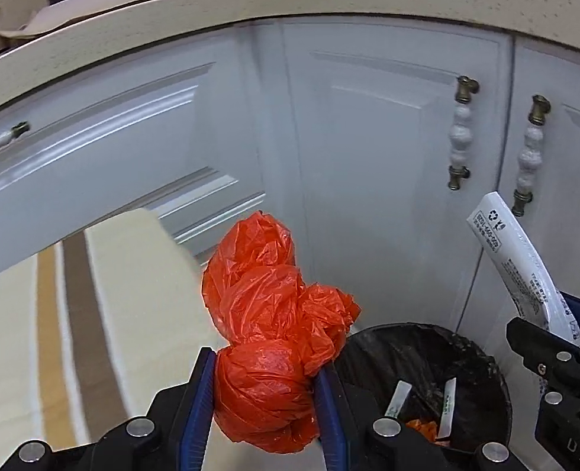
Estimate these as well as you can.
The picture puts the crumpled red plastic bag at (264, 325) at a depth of 0.112 metres.
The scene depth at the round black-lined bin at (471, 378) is 0.433 metres.
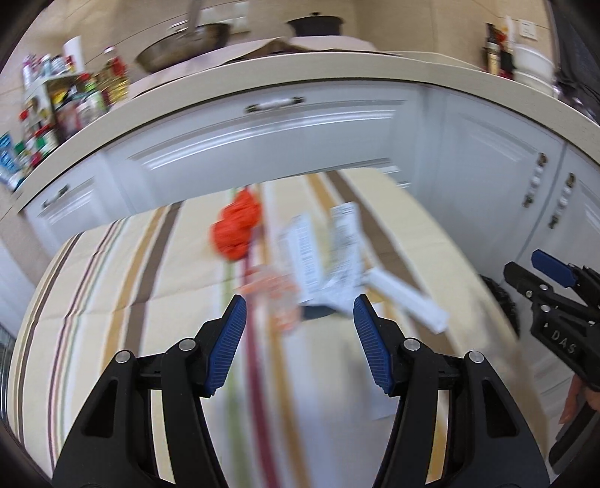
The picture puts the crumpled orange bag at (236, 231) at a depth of 0.246 metres.
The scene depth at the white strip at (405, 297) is 0.189 metres.
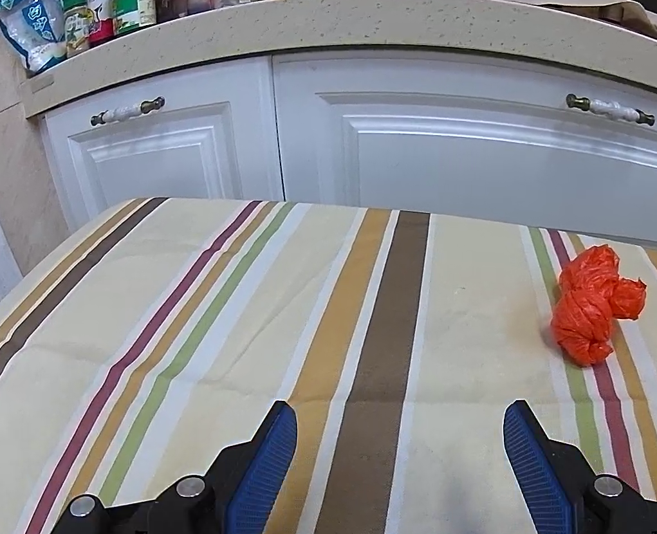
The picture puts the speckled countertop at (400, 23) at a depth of 0.350 metres.
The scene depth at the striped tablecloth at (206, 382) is 0.224 metres.
